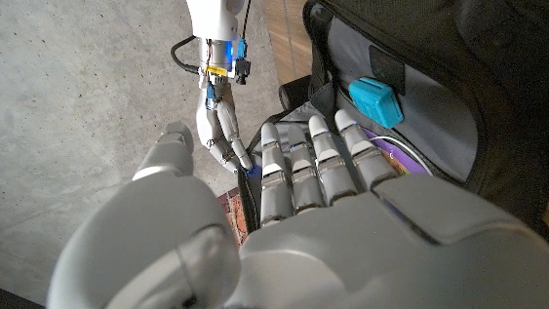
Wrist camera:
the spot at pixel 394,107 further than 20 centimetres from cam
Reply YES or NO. YES
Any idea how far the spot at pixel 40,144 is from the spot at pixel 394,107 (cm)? 115.3
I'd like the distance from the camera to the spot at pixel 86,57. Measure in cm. 74.0
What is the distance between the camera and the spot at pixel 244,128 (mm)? 1075
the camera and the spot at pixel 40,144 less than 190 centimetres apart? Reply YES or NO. YES
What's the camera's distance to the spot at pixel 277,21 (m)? 0.781
